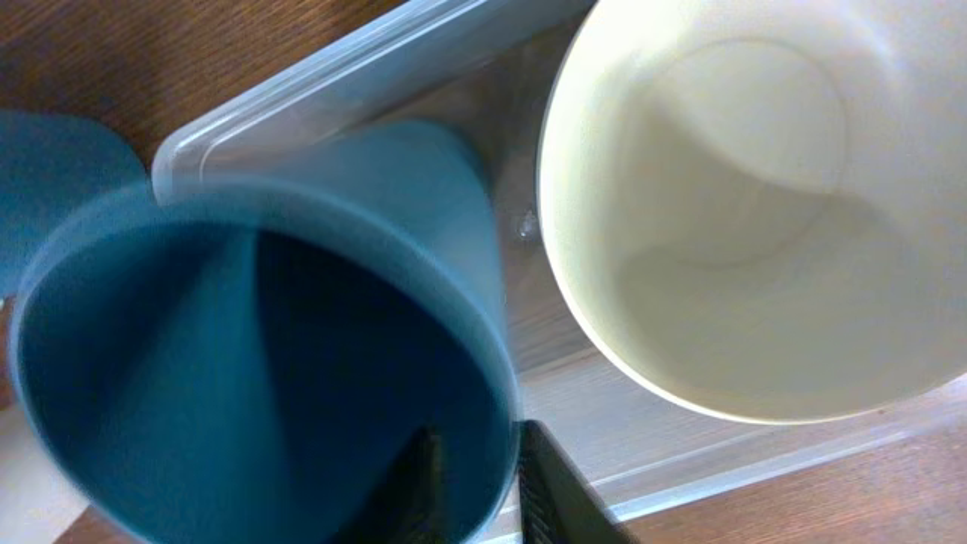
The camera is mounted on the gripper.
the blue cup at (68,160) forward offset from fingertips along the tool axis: 0.14 m
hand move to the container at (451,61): Left by 0.01 m, up by 0.06 m, forward by 0.17 m
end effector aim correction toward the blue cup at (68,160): Left by 0.18 m, up by 0.02 m
